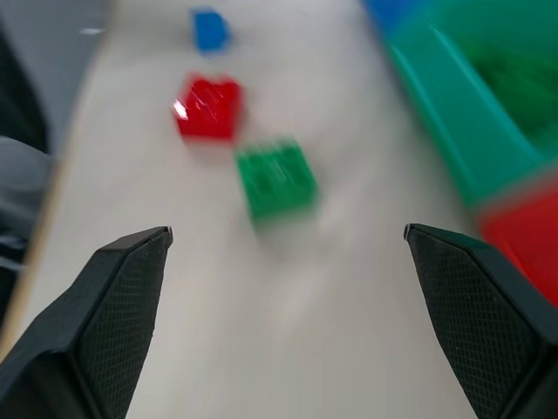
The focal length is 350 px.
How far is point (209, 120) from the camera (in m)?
0.189
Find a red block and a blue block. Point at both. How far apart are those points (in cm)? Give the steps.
Red block: pixel (206, 109), depth ≈ 19.0 cm
Blue block: pixel (212, 35), depth ≈ 24.0 cm
Difference across the image ≈ 6.7 cm
Depth difference = 24.0 - 19.0 = 5.0 cm
Straight-line distance = √(difference across the image² + depth difference²) = √(6.7² + 5.0²) = 8.4 cm
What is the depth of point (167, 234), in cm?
9.9
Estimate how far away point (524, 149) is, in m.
0.127
